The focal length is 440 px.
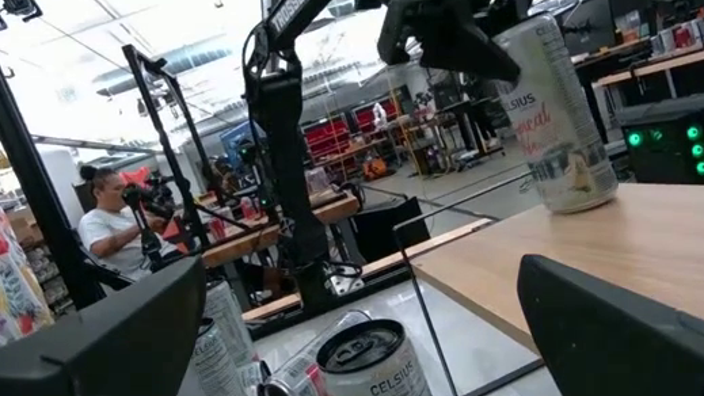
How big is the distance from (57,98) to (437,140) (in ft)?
12.839

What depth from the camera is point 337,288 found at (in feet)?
2.627

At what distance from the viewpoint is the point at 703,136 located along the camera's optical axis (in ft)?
9.642

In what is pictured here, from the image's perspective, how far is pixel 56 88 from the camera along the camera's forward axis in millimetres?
3932

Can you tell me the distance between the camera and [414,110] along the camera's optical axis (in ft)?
16.644

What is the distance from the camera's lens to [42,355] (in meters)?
0.057

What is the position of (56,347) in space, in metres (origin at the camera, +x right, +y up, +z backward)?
(-0.042, -0.021, -0.059)

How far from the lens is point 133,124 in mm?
4484

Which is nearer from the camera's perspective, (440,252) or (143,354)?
(143,354)

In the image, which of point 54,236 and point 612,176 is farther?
point 54,236

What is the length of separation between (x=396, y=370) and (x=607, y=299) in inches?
6.74

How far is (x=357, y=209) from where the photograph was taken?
1863 millimetres

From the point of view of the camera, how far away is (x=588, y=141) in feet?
1.172

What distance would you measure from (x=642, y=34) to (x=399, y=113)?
7.504ft

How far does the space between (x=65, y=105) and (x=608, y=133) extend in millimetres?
4901

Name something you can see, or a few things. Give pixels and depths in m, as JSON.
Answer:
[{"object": "person", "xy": [110, 225], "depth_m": 2.323}, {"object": "silver beverage can", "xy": [555, 111], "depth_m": 0.359}]

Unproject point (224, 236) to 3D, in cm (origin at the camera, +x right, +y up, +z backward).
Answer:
(-64.1, -19.4, -216.2)

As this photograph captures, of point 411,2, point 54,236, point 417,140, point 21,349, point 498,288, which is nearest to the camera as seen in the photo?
point 21,349
